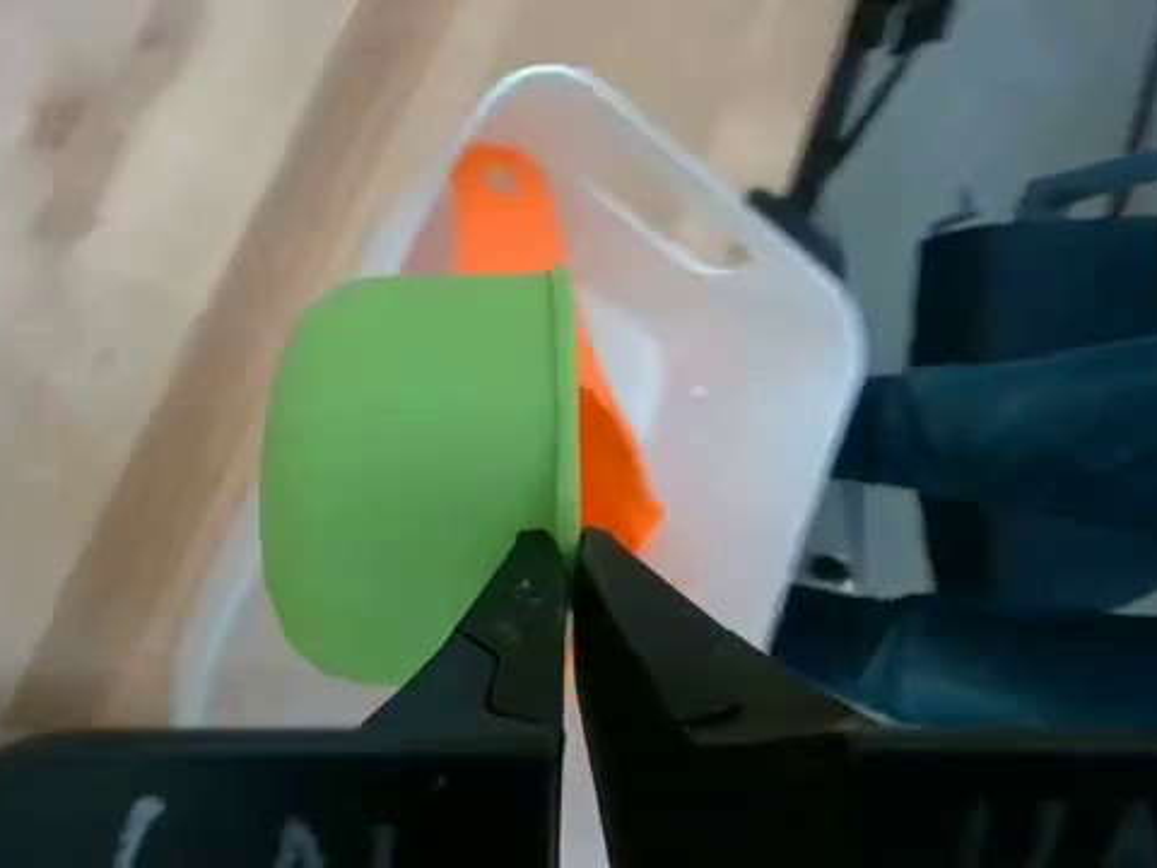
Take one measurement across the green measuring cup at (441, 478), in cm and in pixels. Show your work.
True span ≈ 4.7 cm
Edge pixels: (260, 486), (580, 473)
Span in pixels = √((580 - 260)² + (486 - 473)²) = 320 px
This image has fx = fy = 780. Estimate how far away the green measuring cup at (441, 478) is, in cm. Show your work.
Depth = focal length × true span / span in pixels = 780 × 4.7 / 320 = 11.5 cm
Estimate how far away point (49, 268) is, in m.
0.204
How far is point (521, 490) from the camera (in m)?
0.106
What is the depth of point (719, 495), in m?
0.254
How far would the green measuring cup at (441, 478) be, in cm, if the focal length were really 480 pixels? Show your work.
Depth = focal length × true span / span in pixels = 480 × 4.7 / 320 = 7.0 cm
